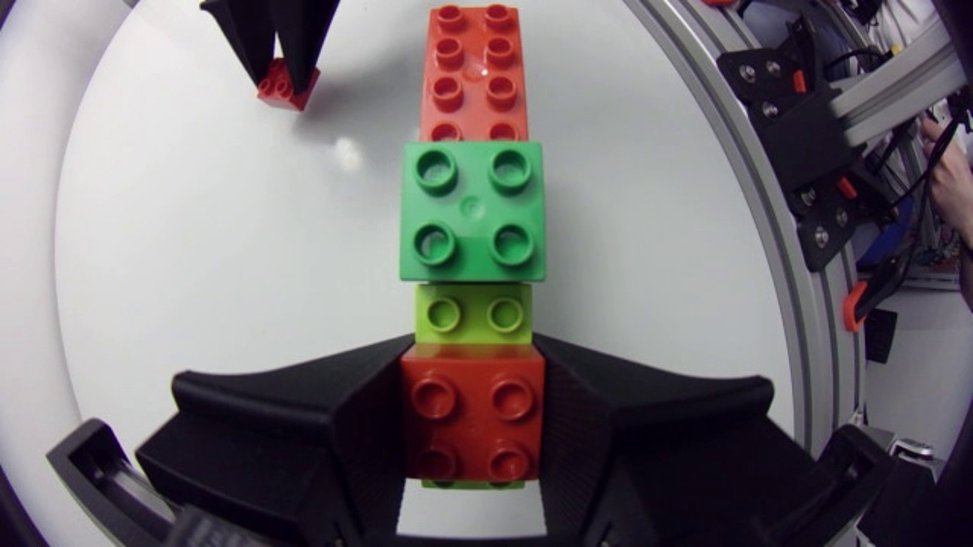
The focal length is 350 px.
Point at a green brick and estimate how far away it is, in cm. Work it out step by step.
Position in the image: (472, 237)
Edge pixels: (402, 211), (543, 211)
Apparent size = 543 − 402 = 141 px
Actual size ≈ 3.2 cm
Distance from the camera = focal length × actual size ÷ apparent size = 350 × 3.2 ÷ 141 = 7.9 cm
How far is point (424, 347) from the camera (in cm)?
8.6
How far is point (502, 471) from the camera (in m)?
0.069
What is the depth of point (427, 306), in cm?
8.9
